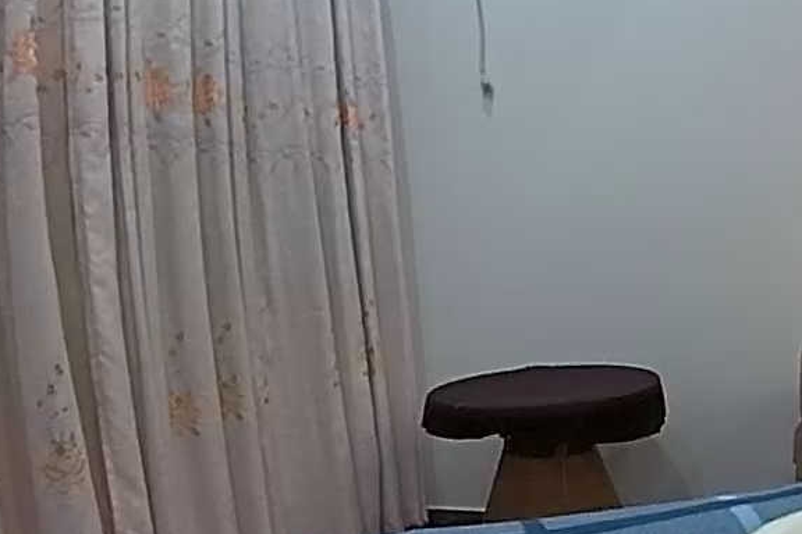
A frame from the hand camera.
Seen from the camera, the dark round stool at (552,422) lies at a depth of 203.4cm.
